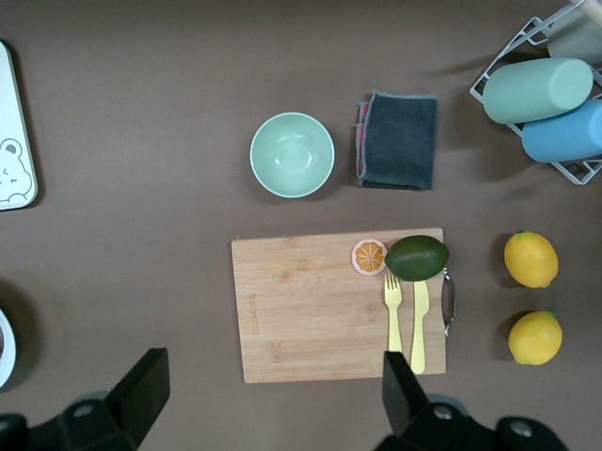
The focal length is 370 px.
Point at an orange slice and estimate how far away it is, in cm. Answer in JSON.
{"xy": [369, 253], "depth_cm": 56.3}
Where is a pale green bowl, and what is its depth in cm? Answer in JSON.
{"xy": [292, 146], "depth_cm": 55.3}
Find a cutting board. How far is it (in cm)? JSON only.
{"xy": [314, 319], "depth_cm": 58.2}
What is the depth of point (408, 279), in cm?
52.5
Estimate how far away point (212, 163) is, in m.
0.577
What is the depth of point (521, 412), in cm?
60.0
